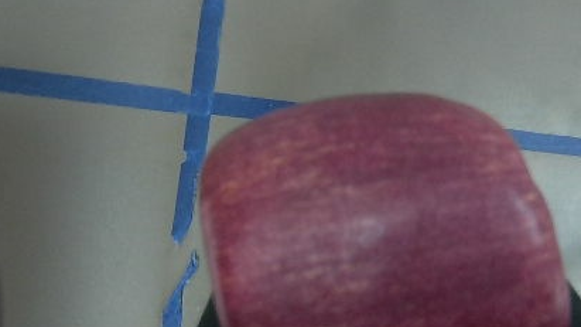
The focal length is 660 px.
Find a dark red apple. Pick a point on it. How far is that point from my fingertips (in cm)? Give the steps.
Where the fingertips would meet: pixel (391, 312), depth ≈ 15.9 cm
Dark red apple: pixel (390, 289), depth ≈ 12.0 cm
Forward = object depth - fingertip depth = 12.0 - 15.9 = -3.9 cm
Right of the fingertips ≈ -0.3 cm
Down from the fingertips ≈ -1.4 cm
Straight-line distance = sqrt(forward^2 + right^2 + down^2) = sqrt((-3.9)^2 + (-0.3)^2 + (-1.4)^2) = 4.2 cm
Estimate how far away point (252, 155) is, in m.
0.13
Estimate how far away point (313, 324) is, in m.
0.12
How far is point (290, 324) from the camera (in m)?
0.12
